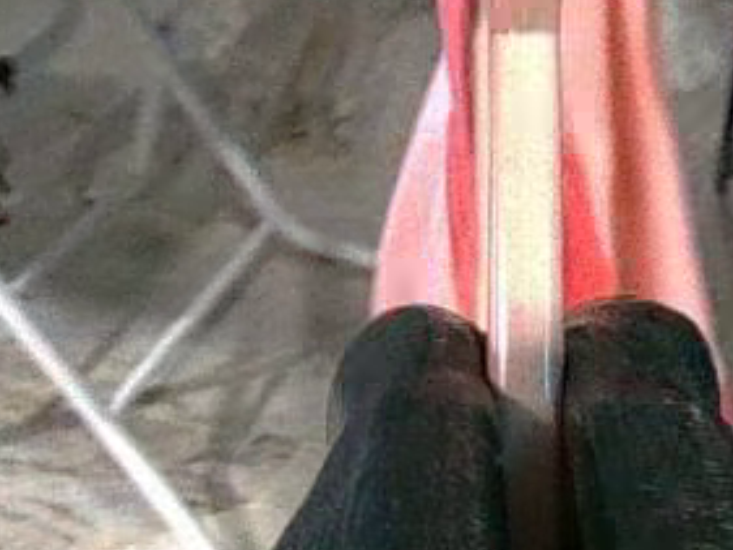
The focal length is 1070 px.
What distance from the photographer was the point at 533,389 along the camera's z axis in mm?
83

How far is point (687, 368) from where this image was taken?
81 mm

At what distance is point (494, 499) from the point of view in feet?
0.22

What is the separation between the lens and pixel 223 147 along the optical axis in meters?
1.19

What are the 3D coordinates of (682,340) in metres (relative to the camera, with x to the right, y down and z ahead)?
(0.026, 0.005, 0.085)

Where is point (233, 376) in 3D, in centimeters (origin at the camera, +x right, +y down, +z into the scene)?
(-15.2, 11.8, 122.3)

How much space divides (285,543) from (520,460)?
0.074ft

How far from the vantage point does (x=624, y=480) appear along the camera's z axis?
0.07m

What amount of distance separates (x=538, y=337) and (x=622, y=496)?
0.02 meters

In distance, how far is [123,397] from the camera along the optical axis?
1046 mm

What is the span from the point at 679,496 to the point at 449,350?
0.03 m

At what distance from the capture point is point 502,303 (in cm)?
8.5

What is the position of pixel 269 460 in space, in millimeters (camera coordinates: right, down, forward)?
(-101, 197, 1121)

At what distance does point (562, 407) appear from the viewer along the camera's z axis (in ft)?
0.27

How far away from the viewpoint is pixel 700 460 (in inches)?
2.64
